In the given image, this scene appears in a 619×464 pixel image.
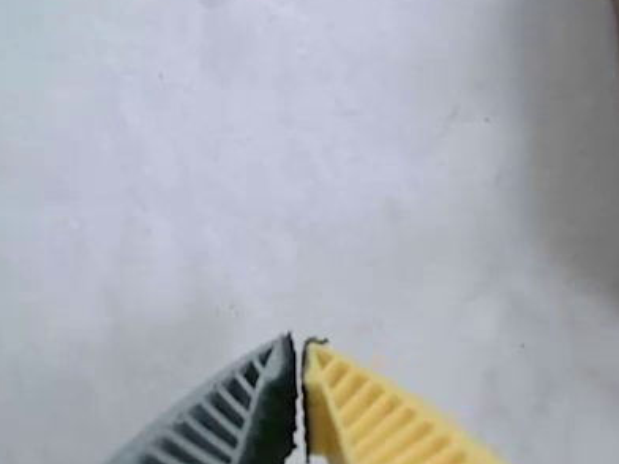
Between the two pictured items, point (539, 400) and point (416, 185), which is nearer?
point (539, 400)

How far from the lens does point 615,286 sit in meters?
0.188

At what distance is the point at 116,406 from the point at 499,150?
0.425ft

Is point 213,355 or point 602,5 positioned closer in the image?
point 213,355

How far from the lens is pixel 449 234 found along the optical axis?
19.9cm

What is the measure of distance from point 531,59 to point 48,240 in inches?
6.32

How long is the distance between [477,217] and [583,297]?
0.118ft

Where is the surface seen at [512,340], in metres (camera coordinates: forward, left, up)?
(0.181, -0.052, -0.028)

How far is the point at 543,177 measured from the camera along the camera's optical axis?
8.19 inches

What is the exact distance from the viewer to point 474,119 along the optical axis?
0.723 ft

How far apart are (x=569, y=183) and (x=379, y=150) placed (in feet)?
0.187

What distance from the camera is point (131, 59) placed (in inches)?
9.32

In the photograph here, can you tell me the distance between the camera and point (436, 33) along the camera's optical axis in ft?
0.787

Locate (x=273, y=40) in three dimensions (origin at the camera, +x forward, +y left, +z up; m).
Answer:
(0.240, 0.012, 0.065)

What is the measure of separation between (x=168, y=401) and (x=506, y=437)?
8.2cm

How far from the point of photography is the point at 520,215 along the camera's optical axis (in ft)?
0.660

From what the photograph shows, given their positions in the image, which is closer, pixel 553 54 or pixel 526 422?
pixel 526 422

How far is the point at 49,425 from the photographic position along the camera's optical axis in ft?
0.572

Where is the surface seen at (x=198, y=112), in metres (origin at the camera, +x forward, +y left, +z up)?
(0.224, 0.035, 0.037)

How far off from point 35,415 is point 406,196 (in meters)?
0.112

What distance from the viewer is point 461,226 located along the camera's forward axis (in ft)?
0.656
